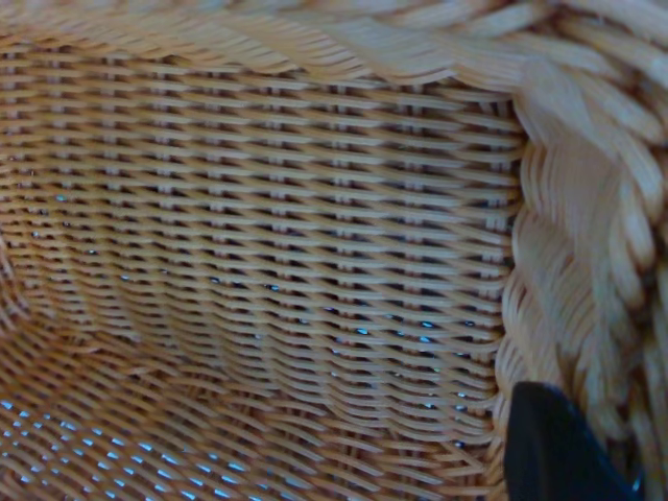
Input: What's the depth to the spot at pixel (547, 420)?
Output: around 10.7 centimetres
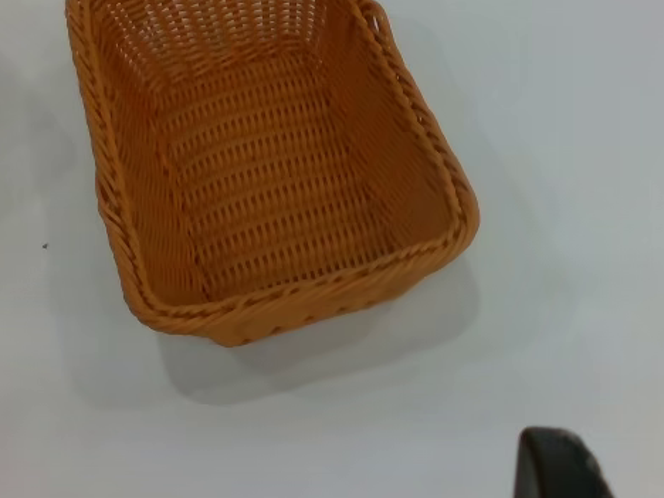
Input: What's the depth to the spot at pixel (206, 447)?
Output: around 48.7 centimetres
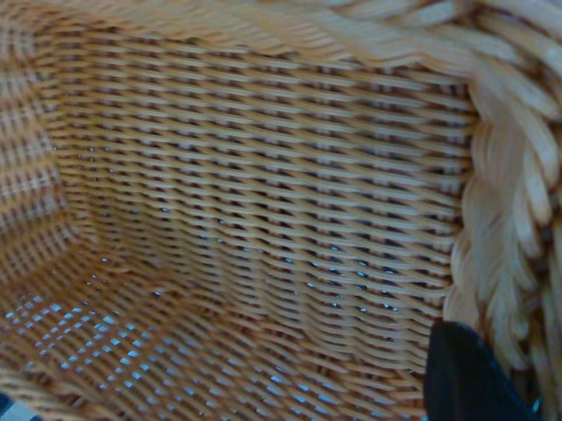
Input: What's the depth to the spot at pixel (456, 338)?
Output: around 11.3 centimetres
